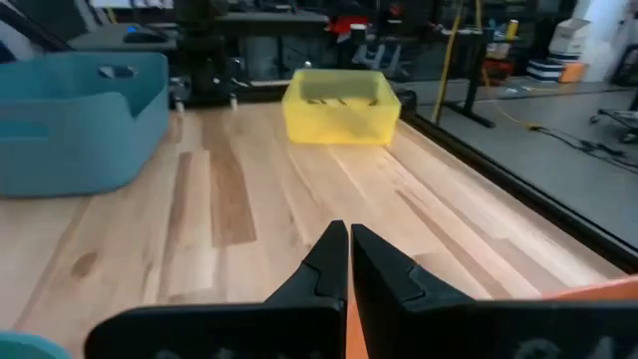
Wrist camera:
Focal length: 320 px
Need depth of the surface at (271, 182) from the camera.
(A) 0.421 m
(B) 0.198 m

A

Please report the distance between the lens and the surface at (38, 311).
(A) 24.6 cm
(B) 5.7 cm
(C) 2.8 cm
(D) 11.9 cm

A

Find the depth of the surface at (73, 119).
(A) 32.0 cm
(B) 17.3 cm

A

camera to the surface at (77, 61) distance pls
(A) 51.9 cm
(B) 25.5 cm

A

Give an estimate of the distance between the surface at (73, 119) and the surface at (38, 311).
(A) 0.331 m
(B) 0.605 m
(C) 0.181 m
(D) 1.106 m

C

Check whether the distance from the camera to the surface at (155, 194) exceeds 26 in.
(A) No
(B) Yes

A

